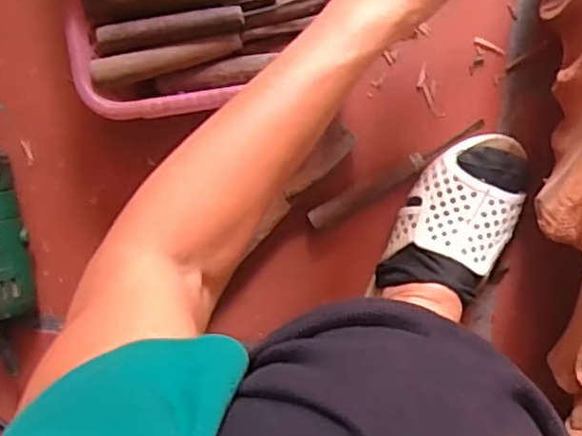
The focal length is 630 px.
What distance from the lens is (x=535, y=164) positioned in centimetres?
54.3

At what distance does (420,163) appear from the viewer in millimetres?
539

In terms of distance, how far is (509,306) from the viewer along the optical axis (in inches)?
21.95

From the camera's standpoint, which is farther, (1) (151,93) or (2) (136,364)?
(1) (151,93)

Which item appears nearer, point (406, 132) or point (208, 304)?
point (208, 304)

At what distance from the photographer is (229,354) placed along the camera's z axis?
8.02 inches

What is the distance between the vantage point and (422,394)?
0.160m

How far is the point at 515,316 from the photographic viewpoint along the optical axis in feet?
1.832

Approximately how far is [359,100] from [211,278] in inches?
10.58

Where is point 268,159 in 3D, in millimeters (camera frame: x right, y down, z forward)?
(-12, -31, 341)

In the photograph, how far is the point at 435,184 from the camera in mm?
525

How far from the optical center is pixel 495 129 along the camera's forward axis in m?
0.545

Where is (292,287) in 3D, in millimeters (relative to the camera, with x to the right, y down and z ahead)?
(2, 64, 579)

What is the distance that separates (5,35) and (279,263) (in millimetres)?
325

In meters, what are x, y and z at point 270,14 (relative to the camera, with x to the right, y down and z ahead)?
(-0.016, -0.159, 0.494)

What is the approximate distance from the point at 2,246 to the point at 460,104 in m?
0.422

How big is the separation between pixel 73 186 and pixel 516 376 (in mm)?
475

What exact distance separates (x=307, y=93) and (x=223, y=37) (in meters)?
0.164

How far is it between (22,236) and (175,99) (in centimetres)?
20.3

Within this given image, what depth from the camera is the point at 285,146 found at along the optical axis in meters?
0.347

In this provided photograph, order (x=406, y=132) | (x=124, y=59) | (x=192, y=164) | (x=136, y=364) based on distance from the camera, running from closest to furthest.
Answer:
(x=136, y=364) < (x=192, y=164) < (x=124, y=59) < (x=406, y=132)

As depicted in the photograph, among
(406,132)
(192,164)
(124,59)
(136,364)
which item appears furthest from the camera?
(406,132)

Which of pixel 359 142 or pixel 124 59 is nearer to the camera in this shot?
pixel 124 59
